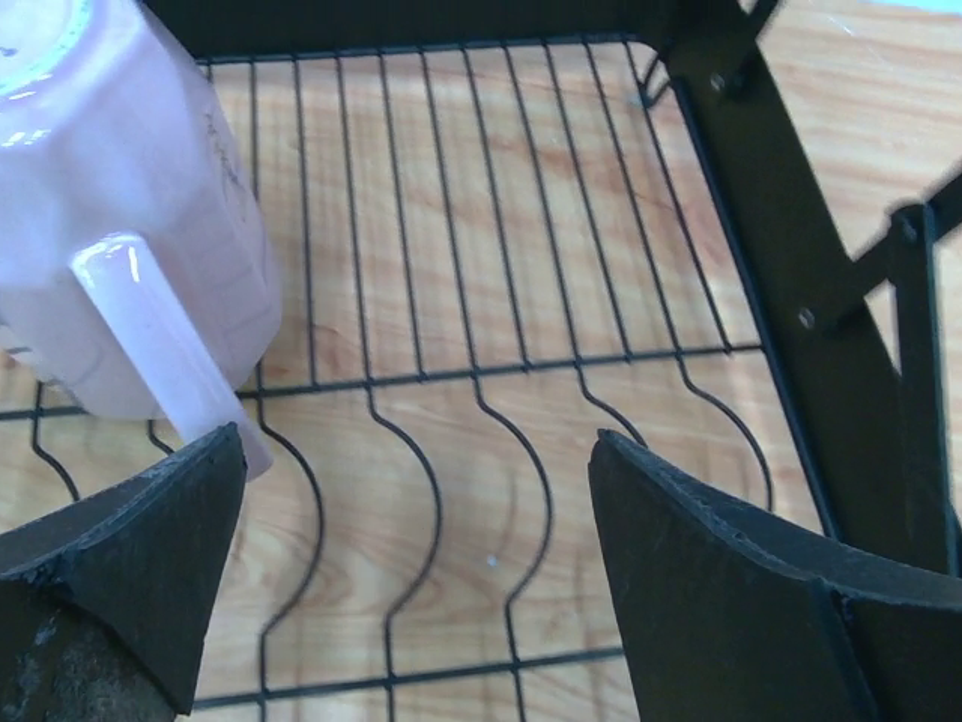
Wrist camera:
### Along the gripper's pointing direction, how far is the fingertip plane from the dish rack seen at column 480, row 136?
About 0.180 m along the axis.

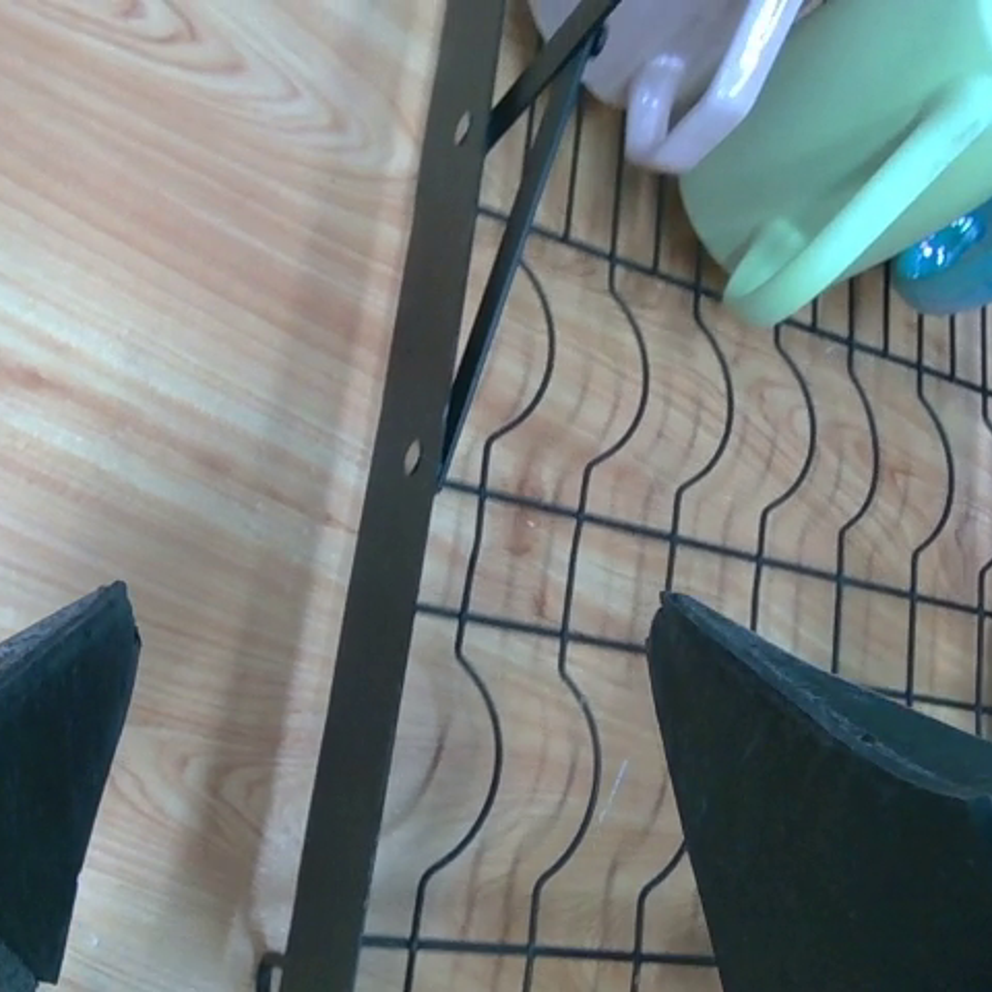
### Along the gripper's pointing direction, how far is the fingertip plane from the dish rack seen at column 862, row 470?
About 0.155 m along the axis.

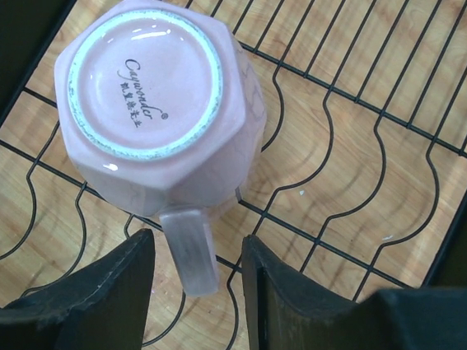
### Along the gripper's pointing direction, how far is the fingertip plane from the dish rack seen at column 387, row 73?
About 0.142 m along the axis.

